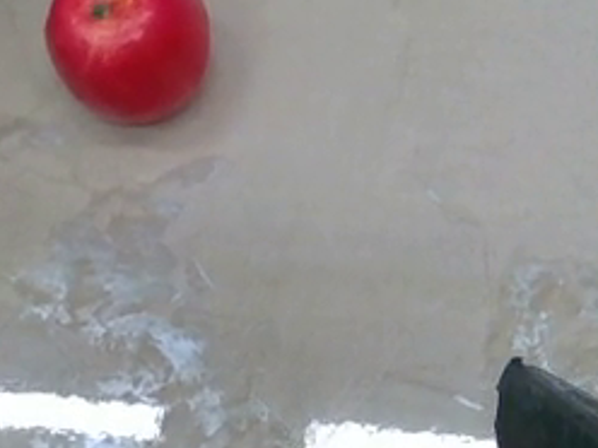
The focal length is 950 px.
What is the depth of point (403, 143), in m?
0.456
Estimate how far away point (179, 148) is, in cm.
47.4
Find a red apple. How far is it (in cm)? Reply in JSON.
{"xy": [126, 32], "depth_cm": 42.0}
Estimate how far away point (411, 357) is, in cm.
42.2
